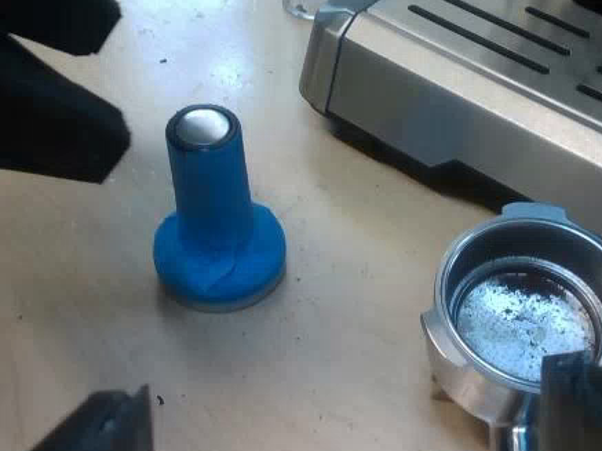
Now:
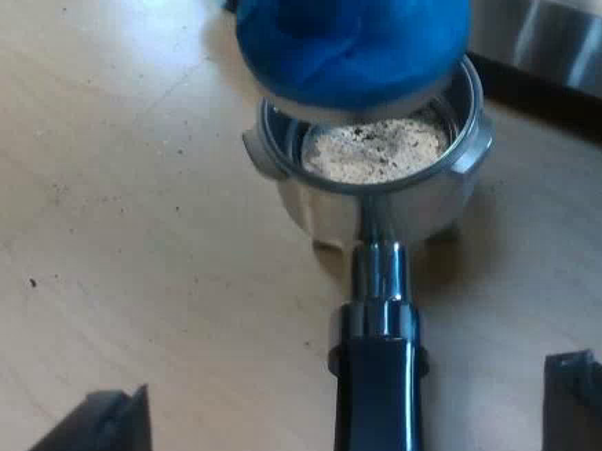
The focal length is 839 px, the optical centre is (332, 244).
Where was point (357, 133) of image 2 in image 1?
[507, 312]
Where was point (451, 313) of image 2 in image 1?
out of view
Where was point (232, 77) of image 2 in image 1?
[344, 207]
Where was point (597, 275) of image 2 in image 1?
out of view
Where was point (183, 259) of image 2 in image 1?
[306, 394]
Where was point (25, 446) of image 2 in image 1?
out of view
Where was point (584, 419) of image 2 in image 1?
on the gripper
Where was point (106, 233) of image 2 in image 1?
[230, 356]
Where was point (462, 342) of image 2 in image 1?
out of view
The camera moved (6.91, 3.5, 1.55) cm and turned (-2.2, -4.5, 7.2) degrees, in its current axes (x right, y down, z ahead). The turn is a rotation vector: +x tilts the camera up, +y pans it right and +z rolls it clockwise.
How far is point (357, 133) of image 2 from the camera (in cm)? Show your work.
Match in image 1: (507, 312)
Lens distortion: small
With the camera's turn undone = (507, 312) rotated by (2.2, 4.5, -7.2) degrees = (582, 254)
Disparity in x = 582 - 357 = 225 px
Pixels from centre = 582 - 332 = 250 px
Depth = (focal length * move right - pixels from centre * move ahead) / disparity = (839 * 6.91 - 250 * 1.55) / 225 = (5797.49 - 387.5) / 225 = 5409.99 / 225 = 24.0 cm
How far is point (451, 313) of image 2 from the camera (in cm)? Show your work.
Match in image 1: out of view, so can't triangulate
Depth by eye ≈ 25.3 cm
